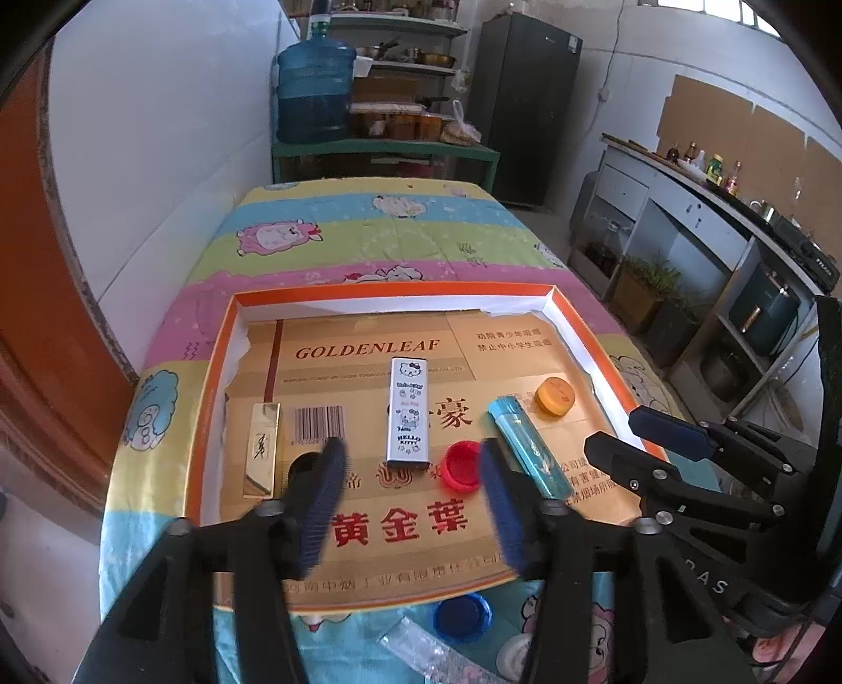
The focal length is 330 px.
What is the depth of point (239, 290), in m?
0.292
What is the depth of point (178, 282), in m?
0.296
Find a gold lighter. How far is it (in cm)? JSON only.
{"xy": [259, 446], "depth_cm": 16.4}
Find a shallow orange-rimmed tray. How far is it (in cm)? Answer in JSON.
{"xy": [216, 369], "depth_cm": 19.0}
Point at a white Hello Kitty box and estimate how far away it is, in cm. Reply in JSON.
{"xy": [408, 415], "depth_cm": 19.8}
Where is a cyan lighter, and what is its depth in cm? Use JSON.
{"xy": [529, 446], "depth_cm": 19.3}
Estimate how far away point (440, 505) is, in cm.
17.6
